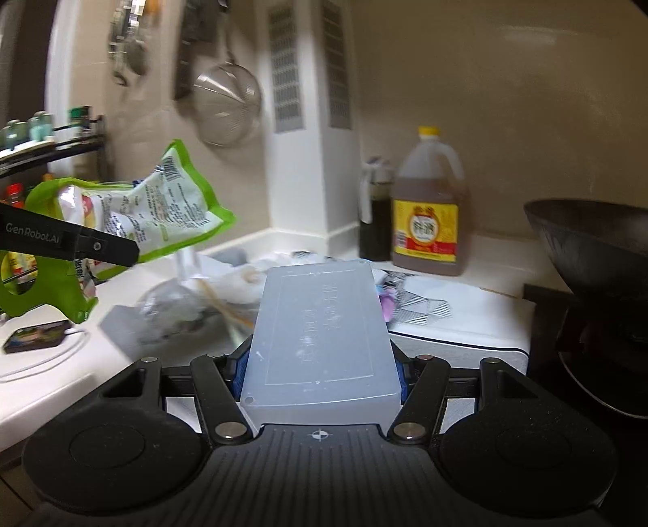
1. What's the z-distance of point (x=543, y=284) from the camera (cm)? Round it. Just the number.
42
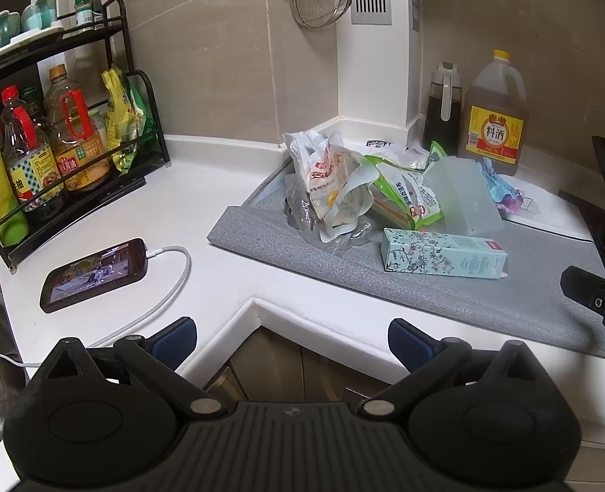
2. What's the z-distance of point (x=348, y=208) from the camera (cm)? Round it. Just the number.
28
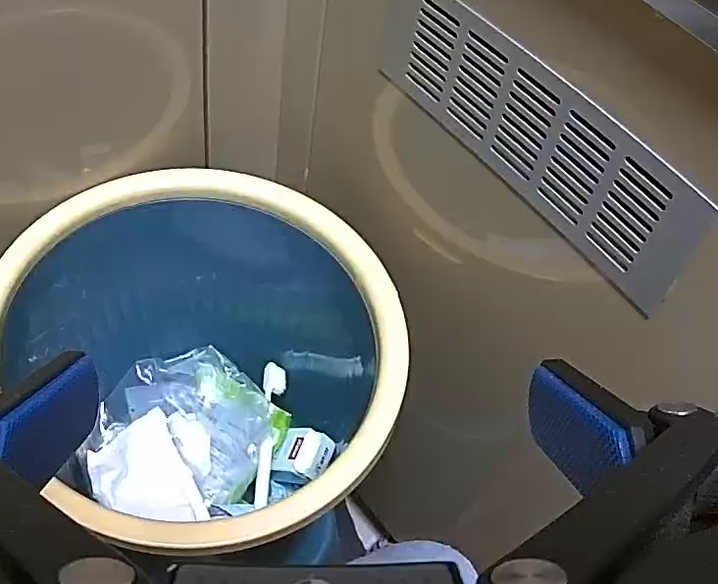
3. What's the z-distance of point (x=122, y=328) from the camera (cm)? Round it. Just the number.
61
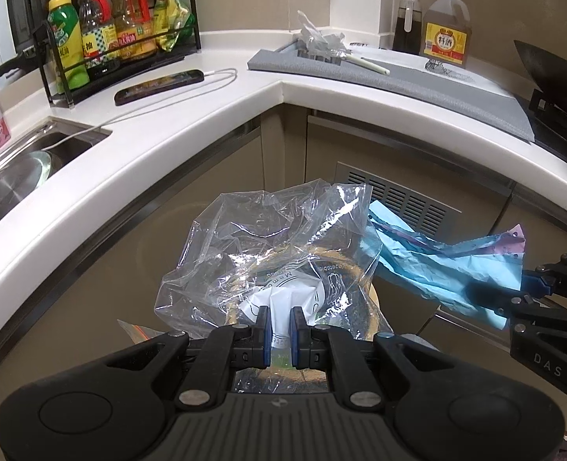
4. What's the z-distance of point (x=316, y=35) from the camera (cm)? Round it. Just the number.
47
